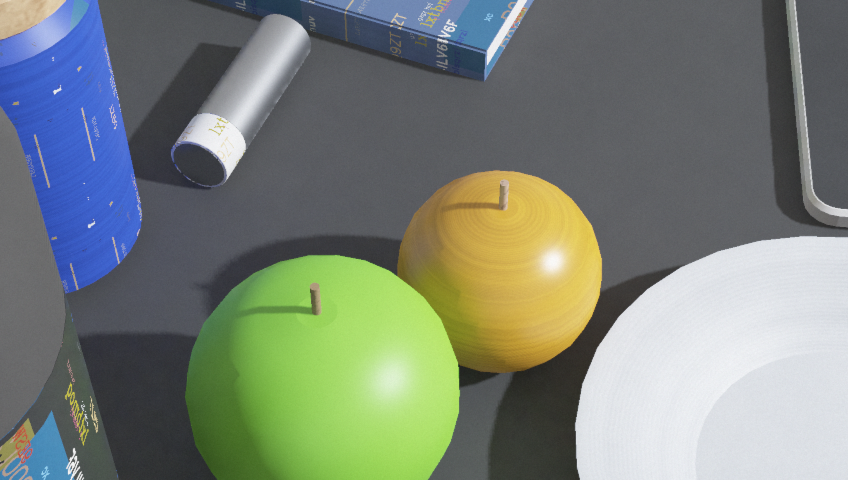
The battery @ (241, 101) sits 501 millimeters from the camera.
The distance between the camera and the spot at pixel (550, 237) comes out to 416 millimeters.
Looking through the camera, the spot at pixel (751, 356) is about 447 millimeters away.
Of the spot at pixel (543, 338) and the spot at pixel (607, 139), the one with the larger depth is the spot at pixel (607, 139).
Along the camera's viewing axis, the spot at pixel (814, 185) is 491 millimeters out.
